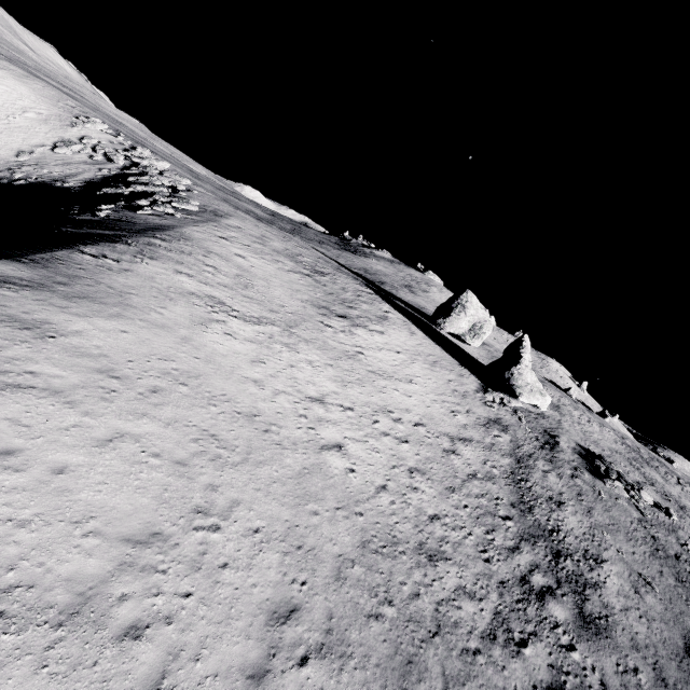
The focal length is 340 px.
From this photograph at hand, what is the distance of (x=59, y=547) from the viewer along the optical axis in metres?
7.39

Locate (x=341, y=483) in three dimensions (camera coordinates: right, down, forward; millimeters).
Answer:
(-163, 5998, 14938)

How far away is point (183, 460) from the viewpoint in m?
11.1

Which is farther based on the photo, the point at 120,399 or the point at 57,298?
the point at 57,298

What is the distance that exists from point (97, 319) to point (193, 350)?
12.3 ft

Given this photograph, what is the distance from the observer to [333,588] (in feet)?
35.4

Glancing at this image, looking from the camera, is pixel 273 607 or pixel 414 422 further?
pixel 414 422

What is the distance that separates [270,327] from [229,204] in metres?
32.0

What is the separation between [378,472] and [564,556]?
38.3 ft

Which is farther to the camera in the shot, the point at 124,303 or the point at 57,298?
the point at 124,303

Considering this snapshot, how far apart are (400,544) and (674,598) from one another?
1827 cm

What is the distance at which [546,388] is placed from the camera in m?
46.0

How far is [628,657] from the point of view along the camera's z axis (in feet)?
48.9

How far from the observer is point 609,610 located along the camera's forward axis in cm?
1683

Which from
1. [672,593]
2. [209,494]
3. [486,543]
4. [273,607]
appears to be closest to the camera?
[273,607]

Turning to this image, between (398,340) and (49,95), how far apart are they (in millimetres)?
60501

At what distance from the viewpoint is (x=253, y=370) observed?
683 inches

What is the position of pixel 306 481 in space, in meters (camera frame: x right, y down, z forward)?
(-1.54, 5.48, 13.87)

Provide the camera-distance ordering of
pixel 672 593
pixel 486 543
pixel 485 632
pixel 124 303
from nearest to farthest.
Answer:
1. pixel 485 632
2. pixel 124 303
3. pixel 486 543
4. pixel 672 593

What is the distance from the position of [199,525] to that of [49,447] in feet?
14.3

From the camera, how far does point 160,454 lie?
35.2 ft

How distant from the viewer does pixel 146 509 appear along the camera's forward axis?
9180 mm

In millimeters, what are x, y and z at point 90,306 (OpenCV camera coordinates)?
(-10145, -1523, 13727)
